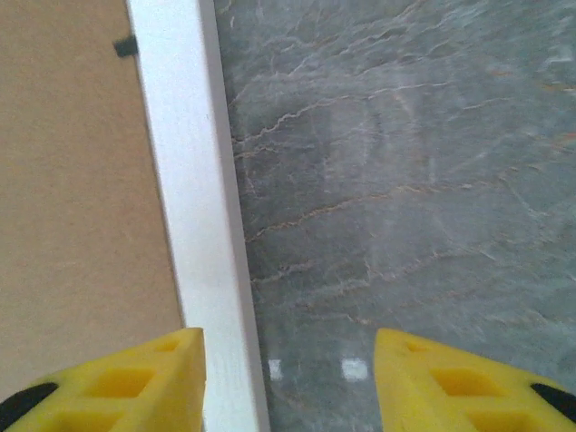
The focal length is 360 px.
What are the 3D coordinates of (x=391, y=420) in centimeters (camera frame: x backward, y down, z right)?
(-8.1, 4.7, 2.4)

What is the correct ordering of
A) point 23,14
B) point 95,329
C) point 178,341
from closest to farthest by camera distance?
point 178,341
point 23,14
point 95,329

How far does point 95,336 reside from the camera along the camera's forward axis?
138mm

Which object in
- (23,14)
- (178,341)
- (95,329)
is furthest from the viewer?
(95,329)

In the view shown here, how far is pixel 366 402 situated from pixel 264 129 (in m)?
0.120

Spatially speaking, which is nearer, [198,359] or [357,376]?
[198,359]

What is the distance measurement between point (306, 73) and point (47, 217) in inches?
4.16

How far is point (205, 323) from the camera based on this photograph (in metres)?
0.131

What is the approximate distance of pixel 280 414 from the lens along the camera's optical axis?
0.151m

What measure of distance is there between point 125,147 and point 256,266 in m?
0.063

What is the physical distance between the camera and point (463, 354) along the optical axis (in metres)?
0.075

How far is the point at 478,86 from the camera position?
4.79 inches

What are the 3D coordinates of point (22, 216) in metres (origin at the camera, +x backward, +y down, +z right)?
(-0.128, 0.000, -0.096)

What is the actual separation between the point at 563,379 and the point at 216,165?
0.547 feet

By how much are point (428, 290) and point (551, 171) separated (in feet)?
0.205

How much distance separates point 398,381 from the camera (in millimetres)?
75

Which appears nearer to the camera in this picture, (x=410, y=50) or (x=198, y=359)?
(x=198, y=359)

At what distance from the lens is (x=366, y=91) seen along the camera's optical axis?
0.122 m

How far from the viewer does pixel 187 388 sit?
3.06 inches

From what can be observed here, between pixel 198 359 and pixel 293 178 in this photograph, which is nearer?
pixel 198 359

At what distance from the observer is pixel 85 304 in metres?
0.135

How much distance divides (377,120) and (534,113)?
0.184 feet

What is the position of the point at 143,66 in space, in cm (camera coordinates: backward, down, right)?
(-11.2, -4.7, -4.6)
